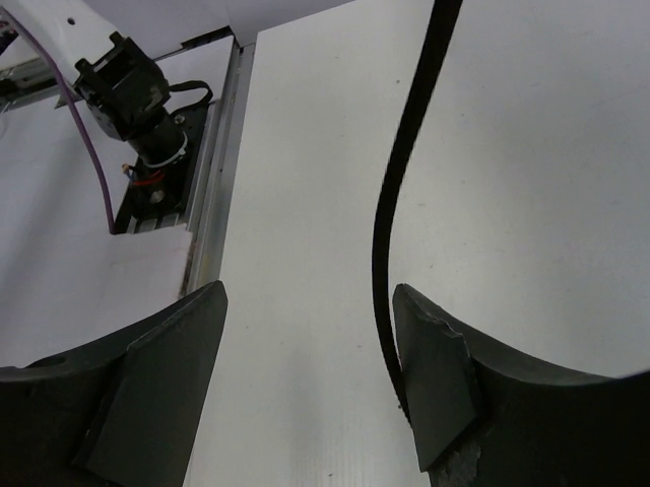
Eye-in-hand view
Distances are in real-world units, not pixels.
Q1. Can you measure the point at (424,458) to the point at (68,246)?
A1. roughly 530 mm

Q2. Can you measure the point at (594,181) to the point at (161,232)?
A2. roughly 434 mm

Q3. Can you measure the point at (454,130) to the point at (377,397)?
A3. roughly 279 mm

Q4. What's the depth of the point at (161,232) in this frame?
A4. roughly 456 mm

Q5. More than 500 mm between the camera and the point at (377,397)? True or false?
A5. false

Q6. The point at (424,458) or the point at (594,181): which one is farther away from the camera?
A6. the point at (594,181)

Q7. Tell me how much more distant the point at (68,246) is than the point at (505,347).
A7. roughly 411 mm

